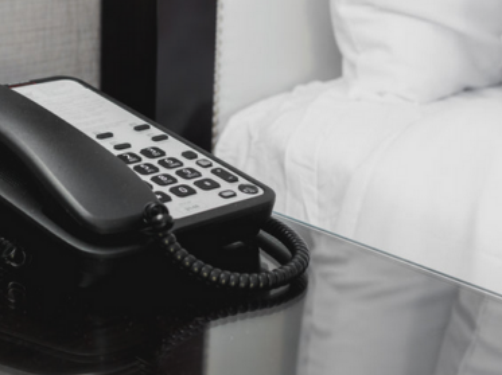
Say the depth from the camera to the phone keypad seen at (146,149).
The camera is 82.4cm from the phone keypad seen at (146,149).

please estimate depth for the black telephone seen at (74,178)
The camera is 72.7cm from the black telephone seen at (74,178).

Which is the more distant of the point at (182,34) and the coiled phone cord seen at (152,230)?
the point at (182,34)

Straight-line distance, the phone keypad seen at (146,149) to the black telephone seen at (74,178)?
About 10.5cm, straight-line.

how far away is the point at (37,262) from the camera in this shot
74.8cm, roughly.

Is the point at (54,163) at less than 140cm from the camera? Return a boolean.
True

